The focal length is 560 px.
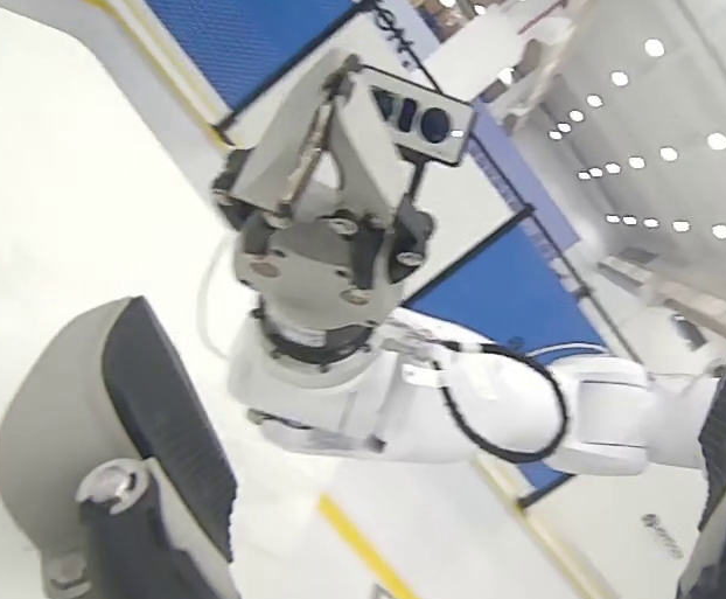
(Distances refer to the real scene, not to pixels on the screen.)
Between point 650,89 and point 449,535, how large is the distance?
5.206m

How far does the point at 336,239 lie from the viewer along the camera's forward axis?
23.3cm

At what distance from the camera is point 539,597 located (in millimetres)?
2937

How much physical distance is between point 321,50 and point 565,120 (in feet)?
13.027

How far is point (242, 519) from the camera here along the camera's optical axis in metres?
0.456

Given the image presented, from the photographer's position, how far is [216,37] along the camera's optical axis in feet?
10.974

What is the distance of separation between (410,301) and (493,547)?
1.518 meters

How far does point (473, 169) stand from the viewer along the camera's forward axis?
3.268 m

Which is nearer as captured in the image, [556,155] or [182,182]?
[182,182]

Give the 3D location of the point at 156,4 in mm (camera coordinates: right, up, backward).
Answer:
(-1140, 1645, -3348)

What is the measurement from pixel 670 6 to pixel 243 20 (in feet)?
11.941

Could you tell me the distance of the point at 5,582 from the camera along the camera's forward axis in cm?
28.5

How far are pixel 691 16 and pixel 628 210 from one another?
8.124 ft

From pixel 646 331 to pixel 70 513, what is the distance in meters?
6.364

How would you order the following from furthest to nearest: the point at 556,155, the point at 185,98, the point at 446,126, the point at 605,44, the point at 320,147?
the point at 556,155, the point at 605,44, the point at 185,98, the point at 446,126, the point at 320,147

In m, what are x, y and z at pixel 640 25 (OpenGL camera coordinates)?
(2.671, 2.697, -5.084)

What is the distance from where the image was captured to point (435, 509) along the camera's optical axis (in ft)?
8.395

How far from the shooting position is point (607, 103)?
6.068 metres

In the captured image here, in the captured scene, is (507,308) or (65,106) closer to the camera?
(65,106)

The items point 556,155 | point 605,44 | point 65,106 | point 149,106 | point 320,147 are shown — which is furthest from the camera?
point 556,155

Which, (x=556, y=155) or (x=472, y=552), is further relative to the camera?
(x=556, y=155)

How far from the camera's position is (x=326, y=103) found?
0.172 meters

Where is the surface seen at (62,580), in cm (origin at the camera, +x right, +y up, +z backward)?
(-3.9, -3.6, -7.7)
